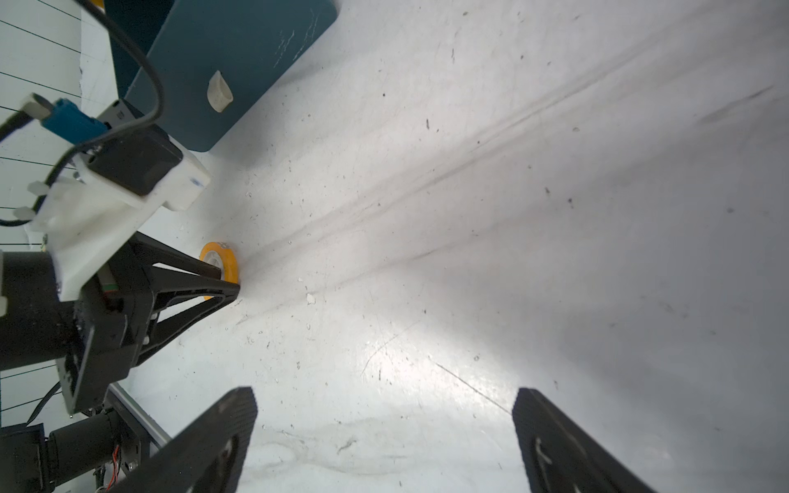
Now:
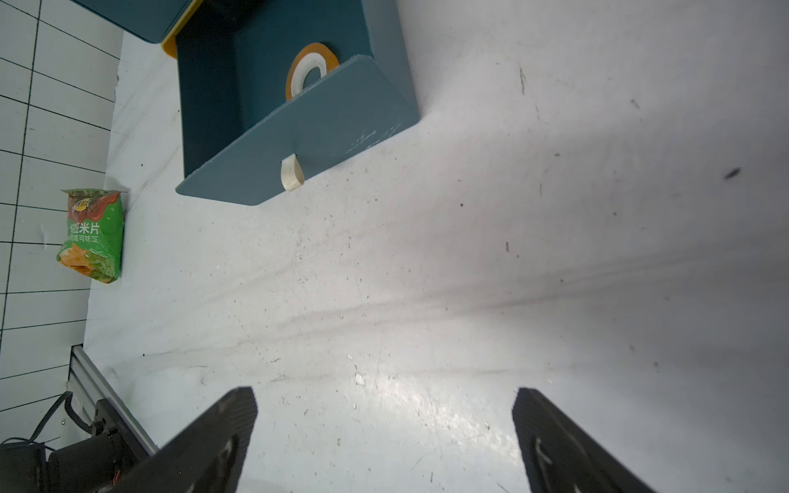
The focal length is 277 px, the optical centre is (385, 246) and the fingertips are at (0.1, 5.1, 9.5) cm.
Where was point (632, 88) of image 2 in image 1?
out of view
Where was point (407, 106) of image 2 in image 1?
[321, 2]
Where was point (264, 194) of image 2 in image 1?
[212, 139]
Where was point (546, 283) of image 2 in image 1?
[465, 148]
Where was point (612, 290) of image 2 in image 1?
[525, 137]
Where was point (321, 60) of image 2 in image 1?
out of view
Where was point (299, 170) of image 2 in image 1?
[226, 88]
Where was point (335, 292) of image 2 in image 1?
[282, 220]
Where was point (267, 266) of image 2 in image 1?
[223, 214]
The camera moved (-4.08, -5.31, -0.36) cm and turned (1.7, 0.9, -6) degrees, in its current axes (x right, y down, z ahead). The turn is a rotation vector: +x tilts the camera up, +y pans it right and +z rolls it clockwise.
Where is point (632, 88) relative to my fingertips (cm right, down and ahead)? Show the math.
Same point in image 1: out of view, so can't triangulate
Depth ≈ 12.7 cm
Right of the camera ≈ 11.4 cm
Down from the camera ≈ -6.8 cm
Offset = (right, down, depth) − fingertips = (11.4, -6.8, 12.7) − (0.1, 5.1, 9.5) = (11.3, -11.9, 3.2) cm
Would the fingertips close on that exact spot? no
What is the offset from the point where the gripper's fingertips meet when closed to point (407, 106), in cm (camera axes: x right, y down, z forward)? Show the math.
Same point in image 1: (321, 2)
Lens distortion: small
Without the rotation = (321, 2) rotated by (-1.7, -0.9, 6) degrees = (343, 10)
Shift in y = 10 − 106 = -96 px
Pixels from centre = 10 − 246 = -236 px
Depth = (focal length × move down − pixels from centre × move ahead) / shift = (277 × (-5.31) − (-236) × (-0.36)) / (-96) = (-1470.87 − 84.96) / (-96) = -1555.83 / (-96) = 16.2 cm
Right of the camera ≈ 1.3 cm
Down from the camera ≈ -7.7 cm
Offset = (right, down, depth) − fingertips = (1.3, -7.7, 16.2) − (0.1, 5.1, 9.5) = (1.2, -12.8, 6.7) cm
Would the fingertips close on that exact spot? no
